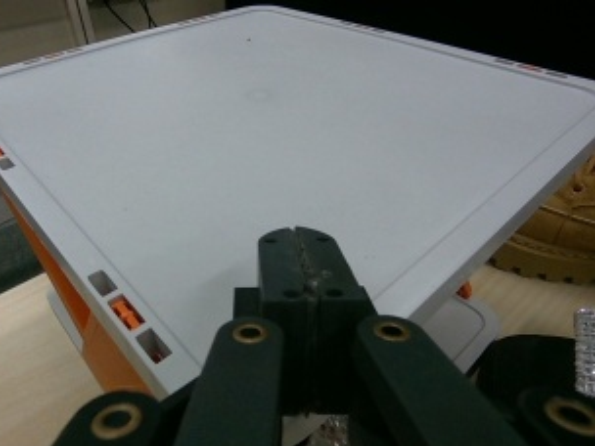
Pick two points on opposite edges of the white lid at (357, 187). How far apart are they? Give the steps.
Physical size ≈ 19.4 cm
Edge pixels: (26, 218), (573, 168)
Size in the image = √((573 − 26)² + (218 − 168)²) = 549 px
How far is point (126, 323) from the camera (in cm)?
10.7
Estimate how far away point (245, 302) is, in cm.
8.7
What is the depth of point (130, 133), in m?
0.18
